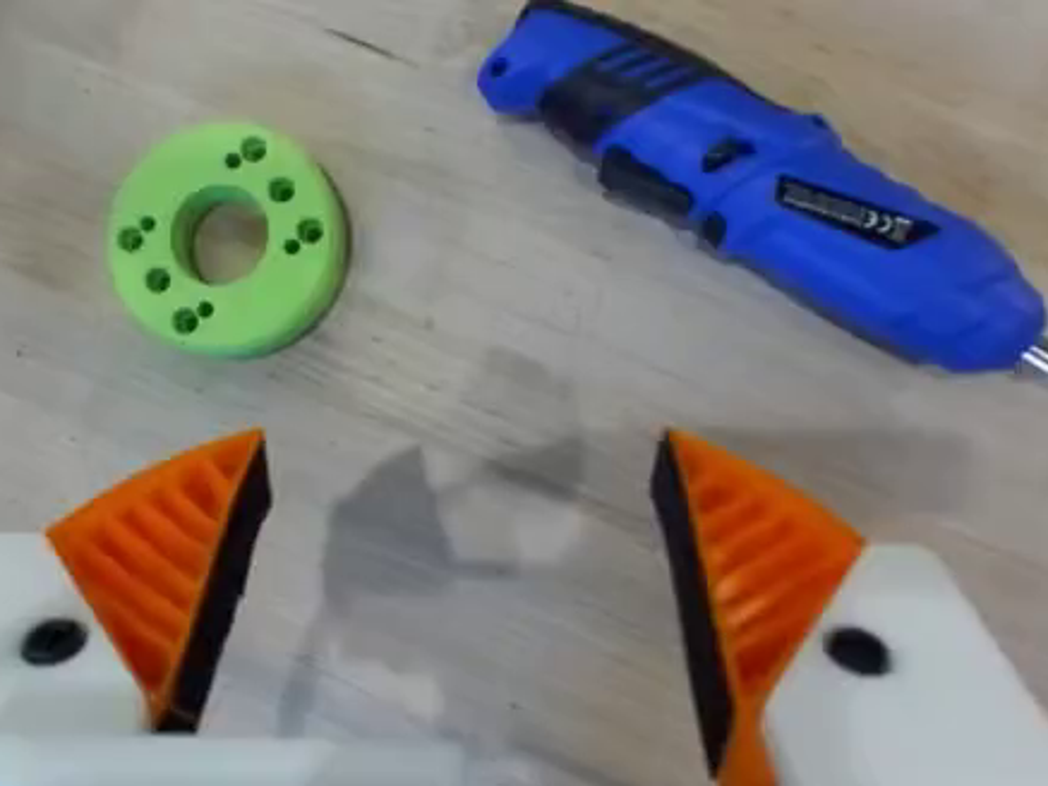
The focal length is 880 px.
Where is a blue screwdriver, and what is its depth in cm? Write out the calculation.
Pixel: (768, 185)
Edge pixels: (755, 274), (835, 135)
Apparent size = sqrt((835 - 755)^2 + (274 - 135)^2) = 160 px
Real size ≈ 4.9 cm
Depth = focal length * real size / apparent size = 880 * 4.9 / 160 = 26.9 cm
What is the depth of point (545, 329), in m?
0.333
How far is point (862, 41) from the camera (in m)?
0.327
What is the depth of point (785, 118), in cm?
27.9
